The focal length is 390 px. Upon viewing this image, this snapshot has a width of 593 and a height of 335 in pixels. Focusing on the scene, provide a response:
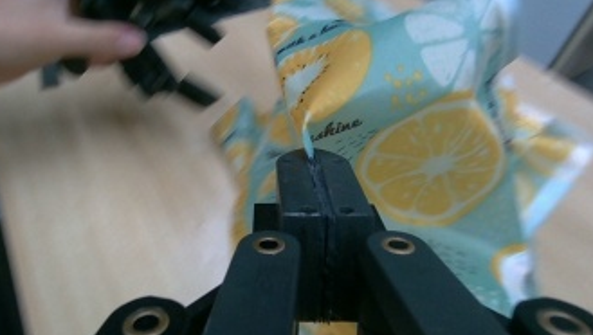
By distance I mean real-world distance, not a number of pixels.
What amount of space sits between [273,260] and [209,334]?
0.061 ft

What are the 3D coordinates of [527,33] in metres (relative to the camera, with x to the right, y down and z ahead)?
(0.815, -0.477, 1.412)

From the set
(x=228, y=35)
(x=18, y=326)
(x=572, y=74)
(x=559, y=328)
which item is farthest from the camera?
(x=572, y=74)

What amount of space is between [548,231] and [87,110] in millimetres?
447

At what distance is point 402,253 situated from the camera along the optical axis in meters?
0.071

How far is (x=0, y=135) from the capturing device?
35.7 cm

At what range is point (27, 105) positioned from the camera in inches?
15.24

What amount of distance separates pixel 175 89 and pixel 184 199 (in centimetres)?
9.4

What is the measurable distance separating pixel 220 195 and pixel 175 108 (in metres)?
0.124

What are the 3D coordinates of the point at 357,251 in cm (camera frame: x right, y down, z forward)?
(1.2, 1.7, 8.1)

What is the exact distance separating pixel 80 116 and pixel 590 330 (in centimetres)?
42.6

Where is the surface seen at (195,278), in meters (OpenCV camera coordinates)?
(-0.075, 0.083, 0.291)

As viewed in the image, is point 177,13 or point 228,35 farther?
point 228,35

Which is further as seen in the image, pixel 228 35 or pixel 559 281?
pixel 228 35

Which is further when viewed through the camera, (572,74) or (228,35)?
(572,74)

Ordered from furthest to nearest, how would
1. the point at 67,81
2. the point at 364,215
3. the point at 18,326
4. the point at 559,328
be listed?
the point at 67,81
the point at 18,326
the point at 364,215
the point at 559,328

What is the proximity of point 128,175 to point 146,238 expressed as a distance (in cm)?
6.9

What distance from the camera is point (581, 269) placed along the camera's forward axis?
0.325 metres

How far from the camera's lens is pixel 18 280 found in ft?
0.905

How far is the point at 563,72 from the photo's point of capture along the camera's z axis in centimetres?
144.5

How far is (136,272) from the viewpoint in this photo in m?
0.289

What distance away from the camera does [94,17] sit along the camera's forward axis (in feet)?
0.917

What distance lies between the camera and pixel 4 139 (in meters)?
0.356
